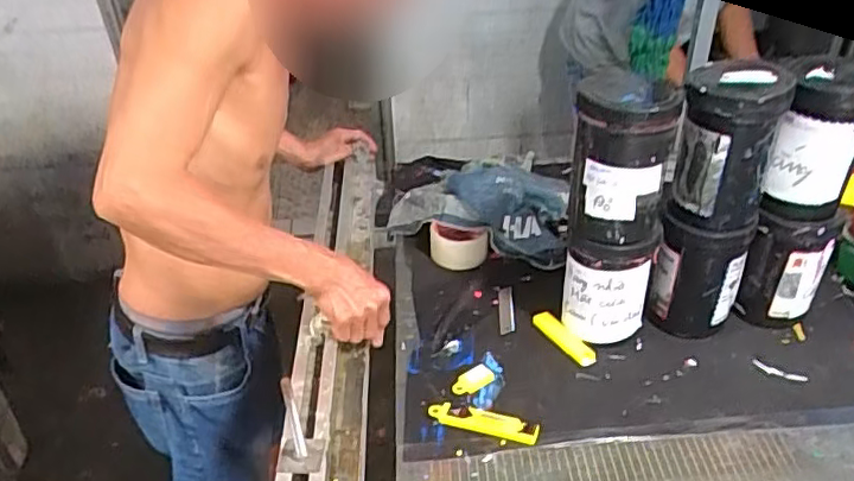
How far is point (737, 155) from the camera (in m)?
0.799
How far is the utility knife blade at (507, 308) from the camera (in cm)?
96.5
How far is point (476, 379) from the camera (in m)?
0.846
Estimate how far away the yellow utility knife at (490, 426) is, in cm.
80.3
